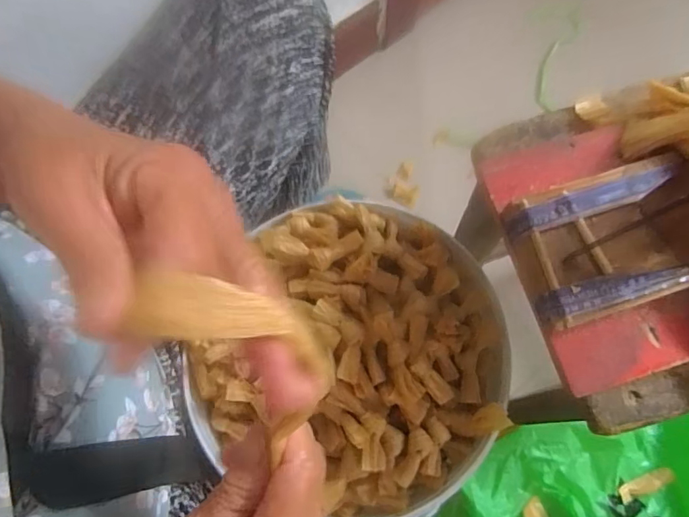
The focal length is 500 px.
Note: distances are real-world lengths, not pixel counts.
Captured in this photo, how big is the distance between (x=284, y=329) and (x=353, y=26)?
0.798 metres

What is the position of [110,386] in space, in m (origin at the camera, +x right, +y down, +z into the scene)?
(-0.138, 0.076, 0.299)

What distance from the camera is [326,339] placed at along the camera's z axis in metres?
0.400

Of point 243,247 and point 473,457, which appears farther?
point 473,457

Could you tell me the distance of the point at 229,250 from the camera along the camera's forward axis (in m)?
0.185

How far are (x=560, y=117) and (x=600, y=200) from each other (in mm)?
91

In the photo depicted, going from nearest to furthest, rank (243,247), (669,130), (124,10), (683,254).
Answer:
(243,247) → (683,254) → (669,130) → (124,10)

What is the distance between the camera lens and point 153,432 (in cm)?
32.3

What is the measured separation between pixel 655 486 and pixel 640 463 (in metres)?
0.032

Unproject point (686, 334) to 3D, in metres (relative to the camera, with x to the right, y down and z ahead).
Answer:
(0.218, 0.049, 0.308)

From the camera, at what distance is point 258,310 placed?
0.173 metres

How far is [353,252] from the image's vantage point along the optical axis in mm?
440

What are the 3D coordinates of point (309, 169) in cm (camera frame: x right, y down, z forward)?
(-3.6, -9.2, 53.6)

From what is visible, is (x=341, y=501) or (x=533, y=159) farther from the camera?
(x=341, y=501)

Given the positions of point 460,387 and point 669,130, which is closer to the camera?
point 669,130

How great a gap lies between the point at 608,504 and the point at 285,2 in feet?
2.227

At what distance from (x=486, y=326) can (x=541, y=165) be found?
15.0cm

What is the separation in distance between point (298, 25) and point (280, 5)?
1.8cm

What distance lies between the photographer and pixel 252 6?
386mm

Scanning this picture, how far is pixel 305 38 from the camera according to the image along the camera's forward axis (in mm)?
412

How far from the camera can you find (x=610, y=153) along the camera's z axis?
351 millimetres

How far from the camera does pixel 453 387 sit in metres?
0.417

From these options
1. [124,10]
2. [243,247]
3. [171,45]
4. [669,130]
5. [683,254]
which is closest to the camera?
[243,247]
